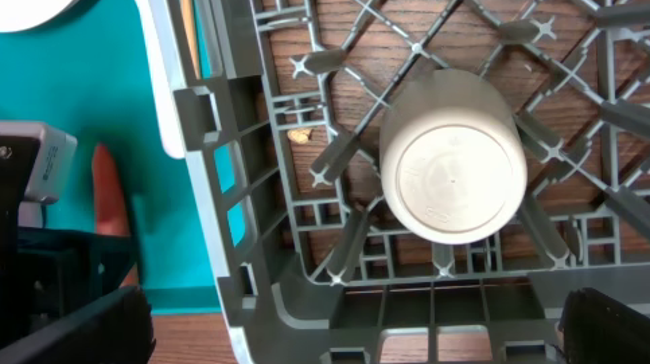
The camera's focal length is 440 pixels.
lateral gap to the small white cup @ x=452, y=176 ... Right: 3.7cm
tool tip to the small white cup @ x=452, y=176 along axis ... 7.8cm
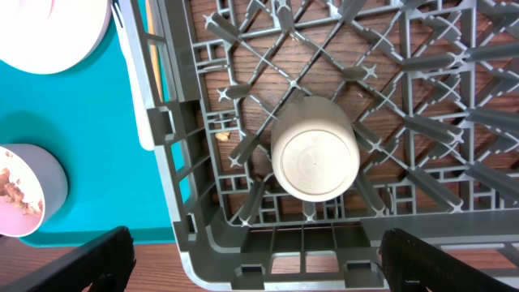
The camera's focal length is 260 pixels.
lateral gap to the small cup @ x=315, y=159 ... Right: 3.7cm
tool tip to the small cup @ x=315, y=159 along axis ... 7.9cm
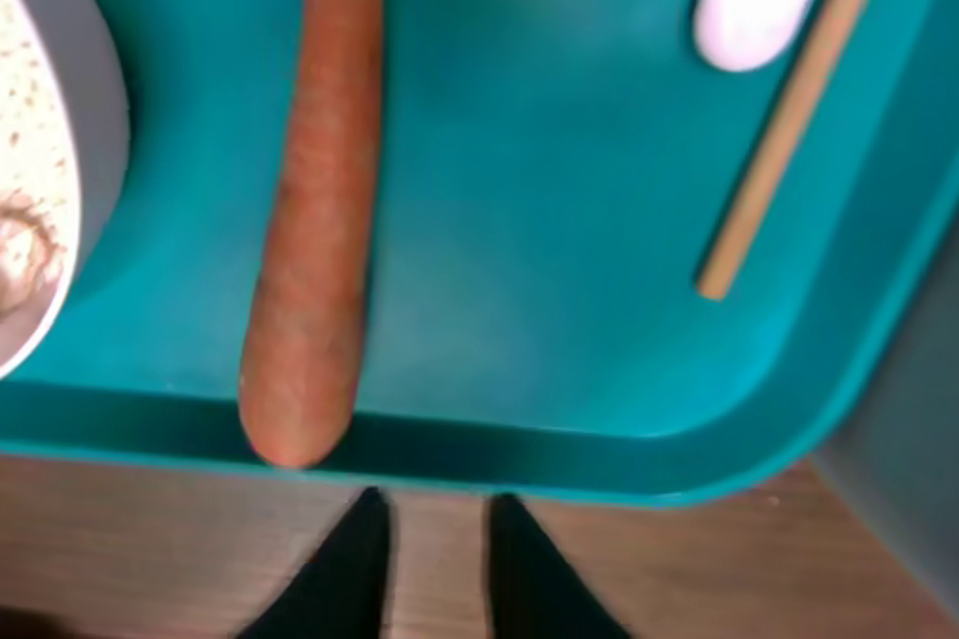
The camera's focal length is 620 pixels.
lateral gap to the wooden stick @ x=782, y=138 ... Right: 7.9cm
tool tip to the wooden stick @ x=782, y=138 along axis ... 7.1cm
